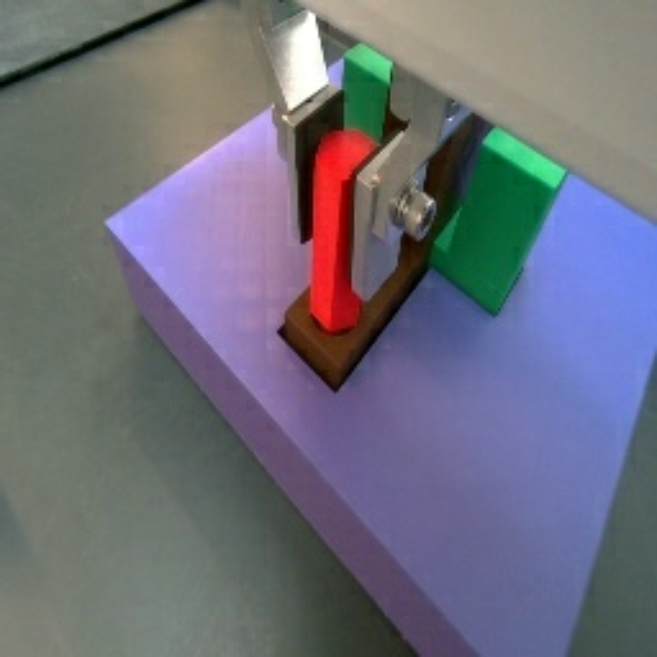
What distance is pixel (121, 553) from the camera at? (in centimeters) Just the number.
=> 17.9
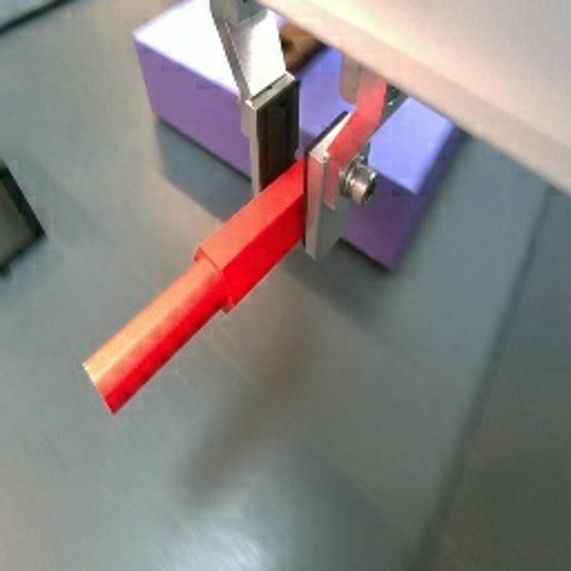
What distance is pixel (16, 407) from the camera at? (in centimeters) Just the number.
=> 18.5
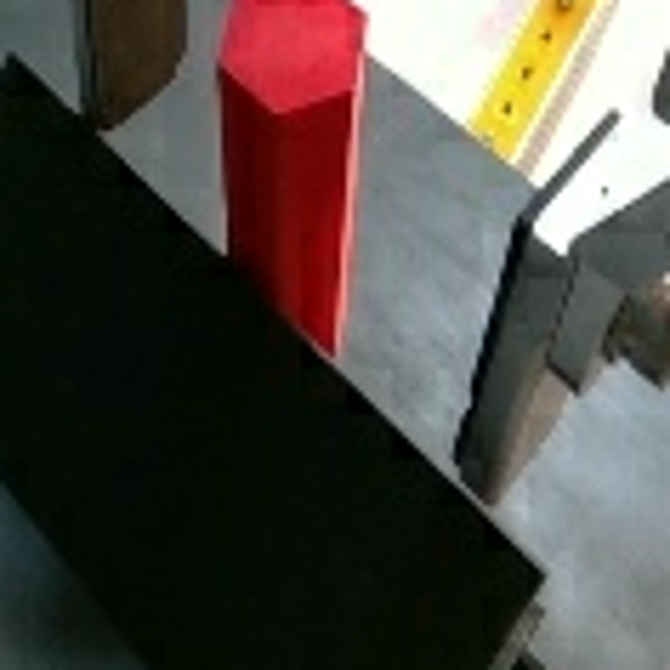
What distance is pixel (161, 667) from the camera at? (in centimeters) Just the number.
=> 14.3
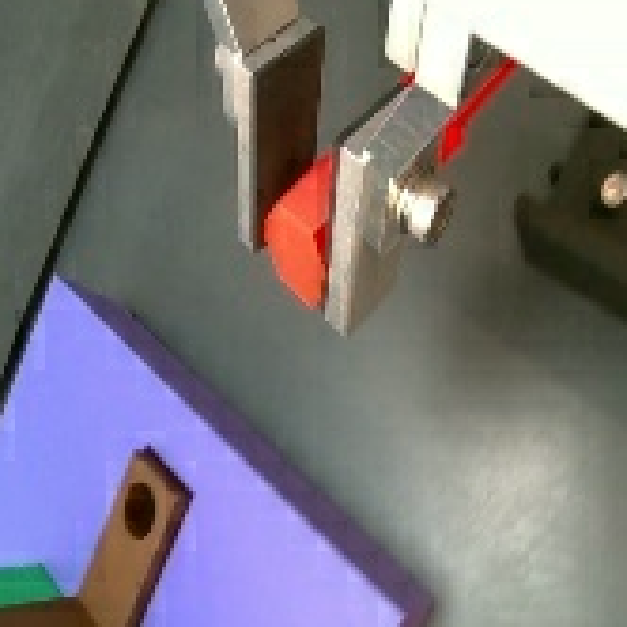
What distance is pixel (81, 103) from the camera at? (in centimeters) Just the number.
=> 38.6
